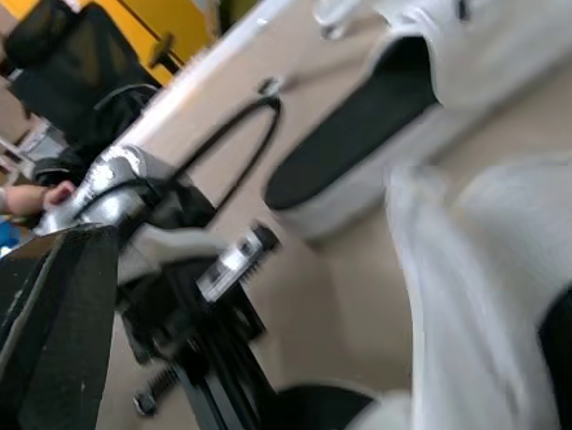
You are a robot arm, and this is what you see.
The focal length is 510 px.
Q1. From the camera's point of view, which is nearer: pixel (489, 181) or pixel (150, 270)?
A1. Pixel (489, 181)

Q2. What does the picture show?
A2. A tilted, blurry view of white slide sandals with black insoles on a beige surface, with black gripper parts and a cable in front and a chair and a person's hand in the background.

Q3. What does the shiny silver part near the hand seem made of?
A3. Metal

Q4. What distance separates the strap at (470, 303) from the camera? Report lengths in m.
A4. Roughly 0.077 m

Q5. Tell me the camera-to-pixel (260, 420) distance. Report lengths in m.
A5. Roughly 0.208 m

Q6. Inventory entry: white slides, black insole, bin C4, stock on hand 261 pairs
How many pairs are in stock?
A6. There are 261 pairs in stock.

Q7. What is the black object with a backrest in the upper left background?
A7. Chair

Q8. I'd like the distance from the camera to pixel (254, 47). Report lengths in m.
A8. Roughly 0.622 m

